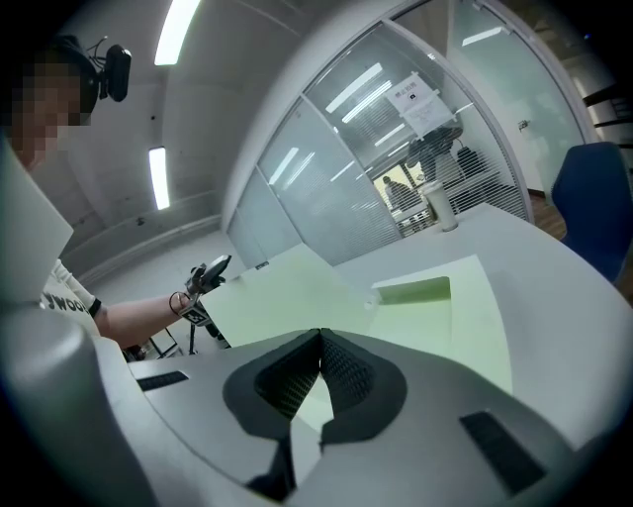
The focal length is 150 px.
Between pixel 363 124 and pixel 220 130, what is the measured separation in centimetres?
231.0

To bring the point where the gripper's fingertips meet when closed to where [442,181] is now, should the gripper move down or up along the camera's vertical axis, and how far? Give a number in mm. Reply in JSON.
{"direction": "up", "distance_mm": 588}

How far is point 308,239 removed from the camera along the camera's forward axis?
72.14 inches

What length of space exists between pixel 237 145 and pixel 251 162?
18.38 inches

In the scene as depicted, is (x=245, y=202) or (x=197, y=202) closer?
(x=245, y=202)

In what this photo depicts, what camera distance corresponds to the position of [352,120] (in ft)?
3.22

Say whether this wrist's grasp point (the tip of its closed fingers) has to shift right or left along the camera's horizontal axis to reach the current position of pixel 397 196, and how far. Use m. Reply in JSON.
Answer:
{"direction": "right", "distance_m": 0.621}

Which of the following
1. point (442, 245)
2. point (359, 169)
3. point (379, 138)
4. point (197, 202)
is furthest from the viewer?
point (197, 202)

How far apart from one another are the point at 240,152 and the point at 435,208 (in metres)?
2.54

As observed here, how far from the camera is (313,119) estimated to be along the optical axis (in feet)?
3.74

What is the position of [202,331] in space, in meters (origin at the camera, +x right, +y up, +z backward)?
(-2.438, -1.559, -2.421)

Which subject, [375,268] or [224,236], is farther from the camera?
[224,236]

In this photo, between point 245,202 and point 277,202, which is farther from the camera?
point 245,202

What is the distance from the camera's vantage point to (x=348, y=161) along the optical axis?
3.856 feet

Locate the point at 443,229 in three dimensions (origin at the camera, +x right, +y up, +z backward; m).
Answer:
(0.476, 0.102, -0.483)

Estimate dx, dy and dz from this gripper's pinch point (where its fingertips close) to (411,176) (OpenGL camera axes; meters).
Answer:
(0.698, 0.650, -0.855)

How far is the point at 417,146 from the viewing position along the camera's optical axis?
0.83 meters

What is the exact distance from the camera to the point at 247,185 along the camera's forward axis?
6.786 ft

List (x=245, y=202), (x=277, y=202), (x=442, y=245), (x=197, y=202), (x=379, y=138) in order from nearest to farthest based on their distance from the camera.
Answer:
(x=442, y=245) < (x=379, y=138) < (x=277, y=202) < (x=245, y=202) < (x=197, y=202)

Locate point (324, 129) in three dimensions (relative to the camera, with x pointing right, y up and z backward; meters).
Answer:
(0.037, 1.154, -1.136)

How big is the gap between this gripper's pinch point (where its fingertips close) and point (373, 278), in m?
0.48

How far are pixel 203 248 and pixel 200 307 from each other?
142.23 inches

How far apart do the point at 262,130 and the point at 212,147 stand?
1.27 meters

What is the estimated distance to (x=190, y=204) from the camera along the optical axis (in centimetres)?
267.7

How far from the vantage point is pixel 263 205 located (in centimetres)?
204.7

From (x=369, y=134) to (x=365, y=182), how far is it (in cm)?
40.2

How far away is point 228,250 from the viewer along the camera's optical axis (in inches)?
128.46
